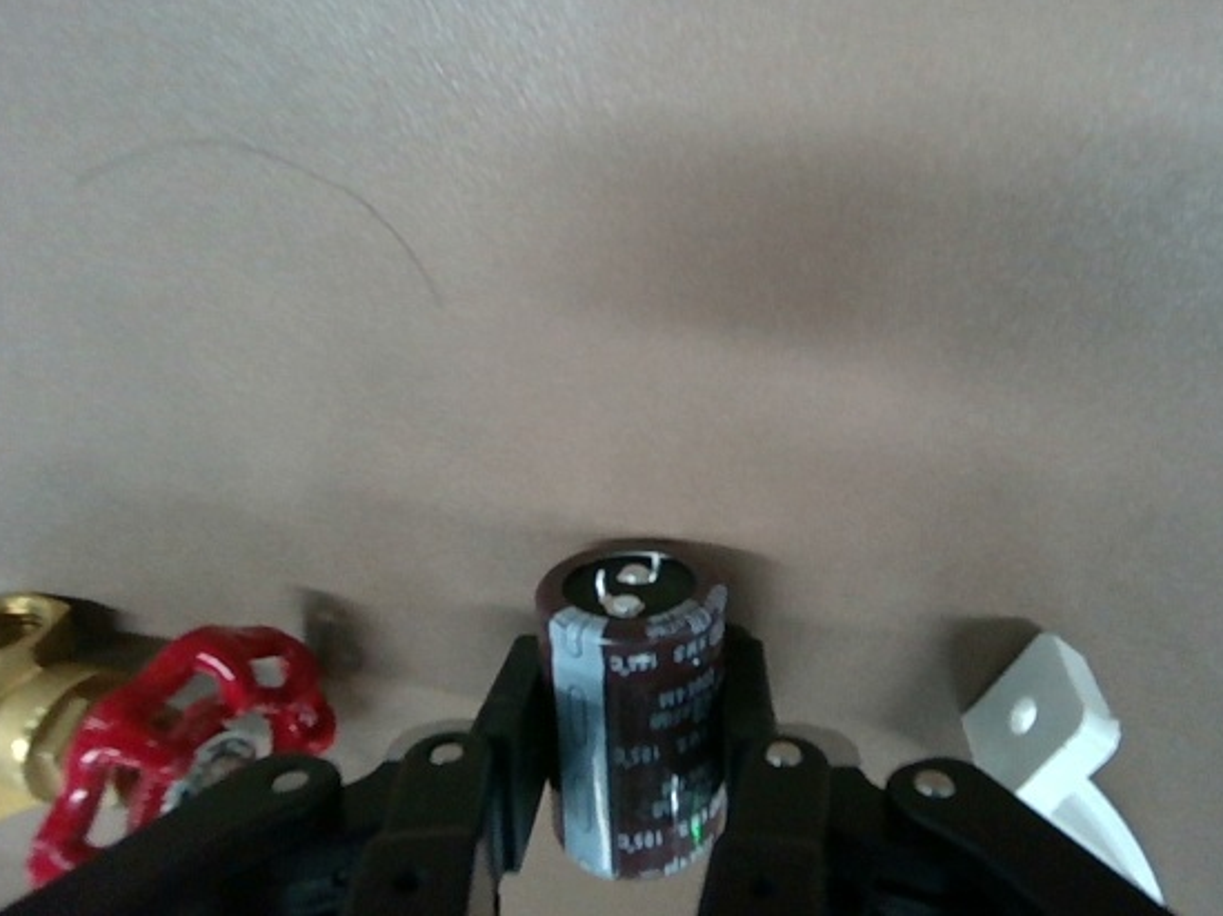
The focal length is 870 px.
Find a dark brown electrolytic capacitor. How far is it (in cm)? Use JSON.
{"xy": [637, 705], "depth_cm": 12.9}
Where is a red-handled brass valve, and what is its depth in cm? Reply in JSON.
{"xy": [185, 717], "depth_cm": 13.5}
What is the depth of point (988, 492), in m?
0.145
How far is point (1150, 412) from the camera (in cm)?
13.9
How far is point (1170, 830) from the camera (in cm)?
16.0
